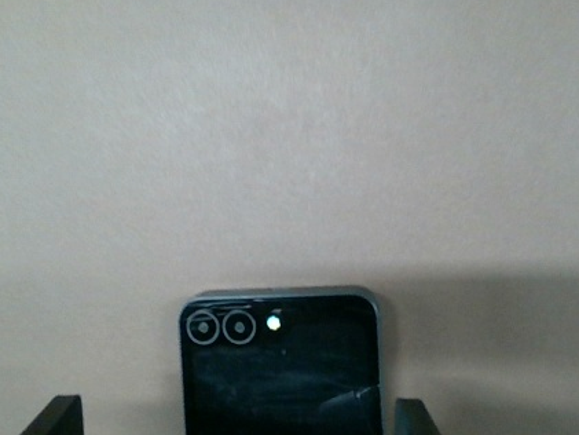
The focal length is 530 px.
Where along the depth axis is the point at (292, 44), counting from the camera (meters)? 0.197 meters
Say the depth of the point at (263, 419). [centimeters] 18.8 centimeters
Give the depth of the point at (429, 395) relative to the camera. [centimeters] 19.3 centimeters
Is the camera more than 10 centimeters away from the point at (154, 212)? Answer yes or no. Yes
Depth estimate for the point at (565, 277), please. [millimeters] 185 millimeters
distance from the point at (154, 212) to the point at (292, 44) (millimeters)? 83 millimeters
